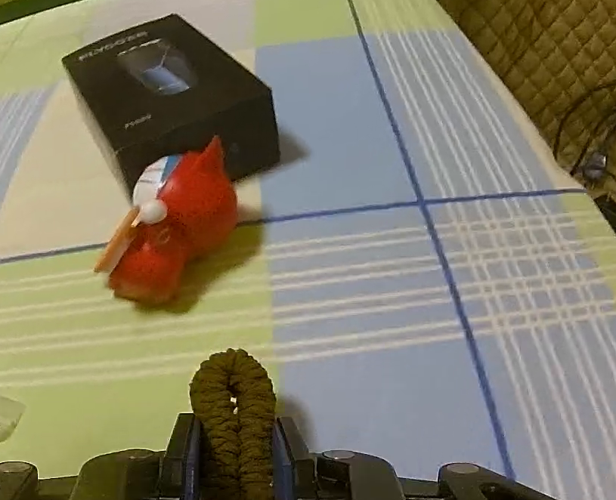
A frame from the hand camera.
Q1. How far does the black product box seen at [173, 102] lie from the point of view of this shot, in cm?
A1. about 25.4 cm

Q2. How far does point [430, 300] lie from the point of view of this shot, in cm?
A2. about 22.6 cm

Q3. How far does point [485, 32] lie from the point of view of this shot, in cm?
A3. about 59.4 cm

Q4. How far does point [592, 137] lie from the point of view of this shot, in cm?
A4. about 71.5 cm

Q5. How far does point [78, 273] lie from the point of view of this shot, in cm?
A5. about 24.5 cm

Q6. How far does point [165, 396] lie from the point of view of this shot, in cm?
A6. about 20.1 cm

